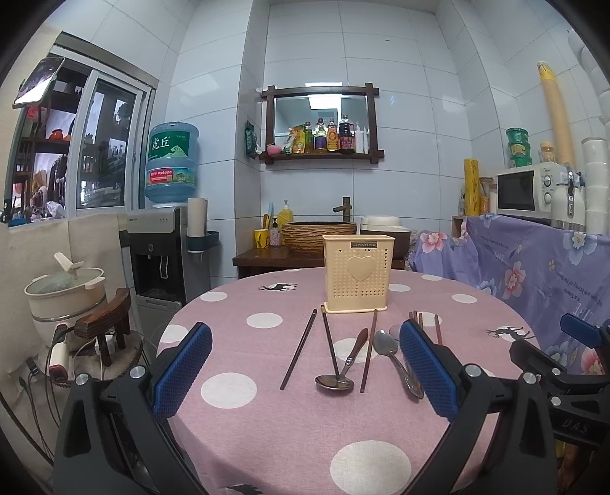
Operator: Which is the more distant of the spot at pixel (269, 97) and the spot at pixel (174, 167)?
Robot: spot at pixel (269, 97)
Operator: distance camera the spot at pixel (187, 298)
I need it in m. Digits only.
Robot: 0.95
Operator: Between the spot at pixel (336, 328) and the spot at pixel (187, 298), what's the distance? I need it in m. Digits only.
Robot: 0.80
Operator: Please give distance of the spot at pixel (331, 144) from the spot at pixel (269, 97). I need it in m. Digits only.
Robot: 0.57
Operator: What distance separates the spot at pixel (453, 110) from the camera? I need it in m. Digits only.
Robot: 1.19
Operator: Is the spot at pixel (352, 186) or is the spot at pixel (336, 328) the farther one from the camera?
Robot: spot at pixel (352, 186)
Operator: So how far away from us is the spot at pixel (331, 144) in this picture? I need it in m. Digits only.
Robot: 1.29
